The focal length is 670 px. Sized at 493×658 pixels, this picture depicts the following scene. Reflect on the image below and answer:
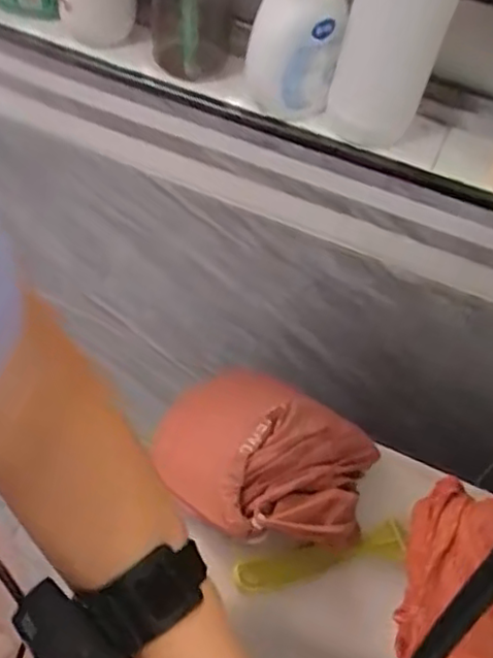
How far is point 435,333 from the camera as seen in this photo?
76.3cm

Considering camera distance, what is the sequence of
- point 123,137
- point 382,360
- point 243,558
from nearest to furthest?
point 243,558 → point 123,137 → point 382,360

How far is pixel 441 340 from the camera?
2.521 feet

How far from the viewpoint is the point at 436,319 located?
2.453 feet

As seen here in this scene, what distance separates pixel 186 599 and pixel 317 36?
472 mm

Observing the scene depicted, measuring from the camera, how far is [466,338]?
2.461 ft

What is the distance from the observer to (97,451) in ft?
1.13

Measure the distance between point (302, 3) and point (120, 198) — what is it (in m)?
0.30

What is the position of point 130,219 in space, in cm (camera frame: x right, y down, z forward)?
(-13.7, -12.8, 79.7)

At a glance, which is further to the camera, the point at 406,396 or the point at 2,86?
the point at 406,396

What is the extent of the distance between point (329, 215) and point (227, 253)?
0.451ft

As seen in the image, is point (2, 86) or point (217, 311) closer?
point (2, 86)

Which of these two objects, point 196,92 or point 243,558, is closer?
point 243,558

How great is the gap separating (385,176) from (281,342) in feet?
0.98

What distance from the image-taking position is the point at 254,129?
0.64 metres

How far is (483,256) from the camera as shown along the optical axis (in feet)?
2.15

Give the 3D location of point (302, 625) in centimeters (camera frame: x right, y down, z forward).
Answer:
(4.6, 24.3, 53.9)

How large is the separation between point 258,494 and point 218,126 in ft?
1.14

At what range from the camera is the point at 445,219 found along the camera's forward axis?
64.8cm

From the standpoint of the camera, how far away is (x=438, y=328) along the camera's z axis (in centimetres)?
75.5

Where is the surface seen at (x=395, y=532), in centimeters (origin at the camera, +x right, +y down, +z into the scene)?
(12.5, 17.3, 56.9)

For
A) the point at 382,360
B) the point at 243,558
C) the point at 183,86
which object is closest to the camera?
the point at 243,558

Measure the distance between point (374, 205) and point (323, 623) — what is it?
1.257 ft
